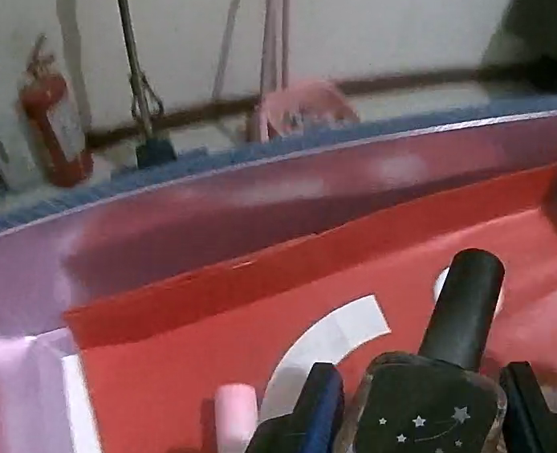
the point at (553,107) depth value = 32 cm
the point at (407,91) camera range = 151 cm
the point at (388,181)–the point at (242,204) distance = 6 cm
